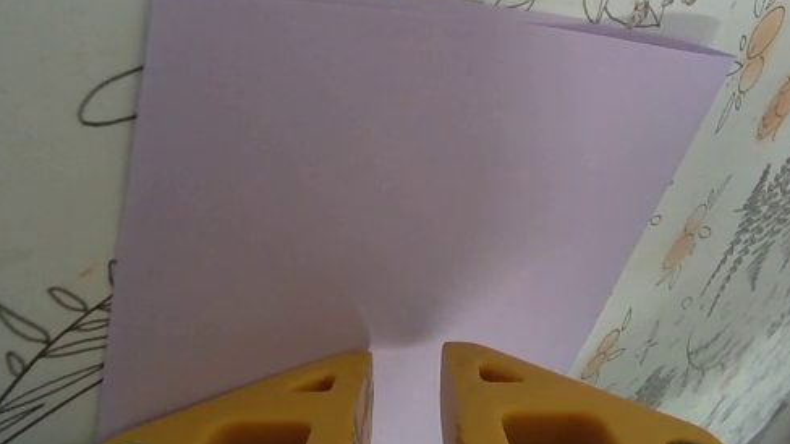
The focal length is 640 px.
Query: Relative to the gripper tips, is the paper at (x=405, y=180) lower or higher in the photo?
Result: Higher.
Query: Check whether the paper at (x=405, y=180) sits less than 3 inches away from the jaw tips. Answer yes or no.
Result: Yes.
